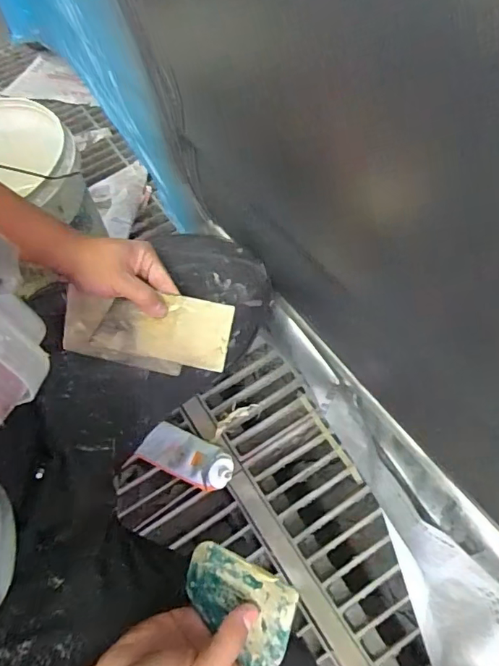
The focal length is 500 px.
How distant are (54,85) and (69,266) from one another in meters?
1.233

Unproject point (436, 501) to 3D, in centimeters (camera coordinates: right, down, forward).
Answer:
(20.7, 18.6, 55.4)

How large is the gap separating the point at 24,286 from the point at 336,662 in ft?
2.142

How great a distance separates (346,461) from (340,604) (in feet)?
0.703

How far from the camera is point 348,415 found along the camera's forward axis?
67.8cm

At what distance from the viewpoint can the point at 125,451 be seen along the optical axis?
0.591 metres

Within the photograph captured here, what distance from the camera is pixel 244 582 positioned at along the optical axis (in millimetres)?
390

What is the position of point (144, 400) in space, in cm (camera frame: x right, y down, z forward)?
(-11.9, 7.7, 57.1)

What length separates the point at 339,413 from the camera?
0.695 m

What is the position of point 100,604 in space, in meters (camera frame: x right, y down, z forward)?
(-0.130, 0.237, 0.437)

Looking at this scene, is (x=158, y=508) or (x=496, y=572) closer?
(x=496, y=572)

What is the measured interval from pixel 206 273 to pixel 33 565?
0.350m

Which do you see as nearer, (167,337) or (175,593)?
(175,593)

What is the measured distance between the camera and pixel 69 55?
1067 millimetres

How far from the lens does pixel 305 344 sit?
27.07 inches

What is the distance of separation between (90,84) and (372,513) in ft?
3.296

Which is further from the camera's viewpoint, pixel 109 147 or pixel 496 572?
pixel 109 147

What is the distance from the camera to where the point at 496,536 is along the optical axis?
1.699 feet

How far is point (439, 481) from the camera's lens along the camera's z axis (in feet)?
1.816

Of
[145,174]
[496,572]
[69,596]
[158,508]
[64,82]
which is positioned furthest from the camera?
[64,82]

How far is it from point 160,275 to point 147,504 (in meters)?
0.461

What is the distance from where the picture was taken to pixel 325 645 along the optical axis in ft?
2.342

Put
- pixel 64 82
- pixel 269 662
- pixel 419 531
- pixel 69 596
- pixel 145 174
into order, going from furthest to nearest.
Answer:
1. pixel 64 82
2. pixel 145 174
3. pixel 419 531
4. pixel 69 596
5. pixel 269 662
